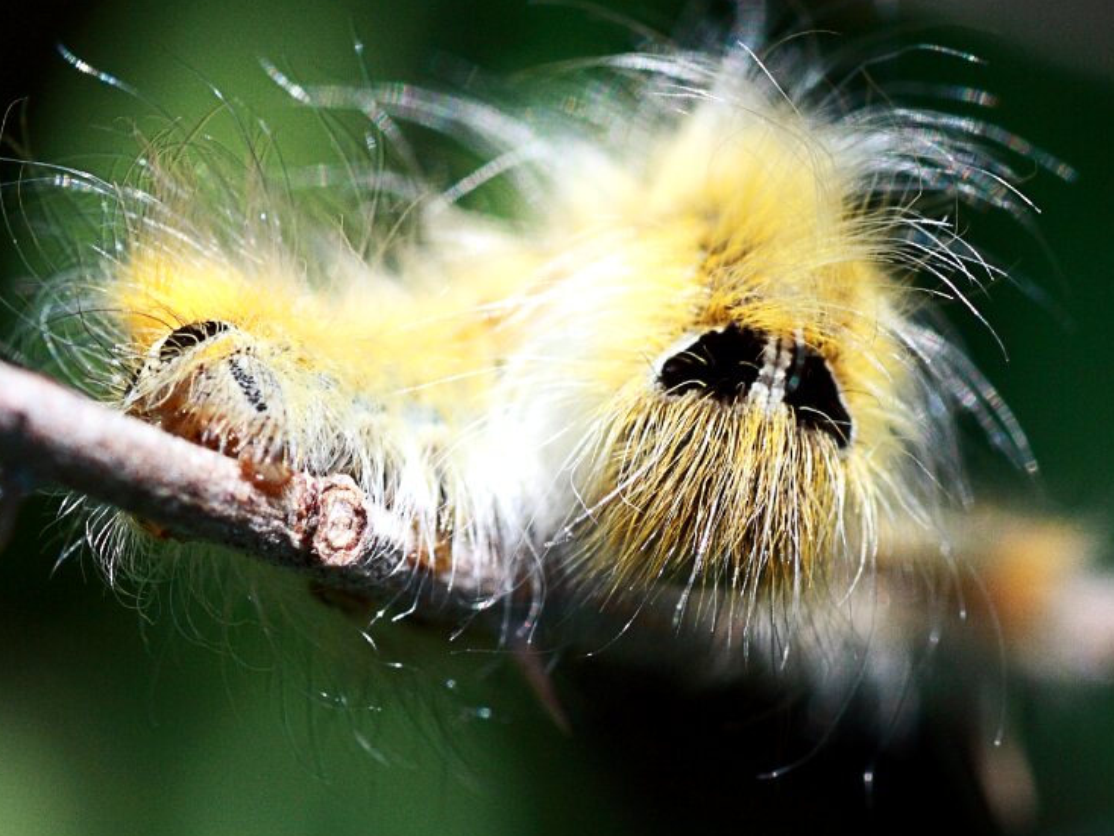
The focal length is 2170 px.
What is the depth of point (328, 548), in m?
0.07
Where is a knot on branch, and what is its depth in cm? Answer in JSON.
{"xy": [331, 521], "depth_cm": 6.5}
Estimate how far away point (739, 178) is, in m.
0.08
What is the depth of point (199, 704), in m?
0.10
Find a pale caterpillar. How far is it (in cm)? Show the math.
Location: (589, 337)
Endpoints: (43, 292), (991, 390)
Span in pixels = sqrt((991 - 43)**2 + (390 - 292)**2) = 953 px
Actual span ~ 3.4 cm
Distance = focal length * actual span / span in pixels = 2170 * 3.4 / 953 = 7.7 cm
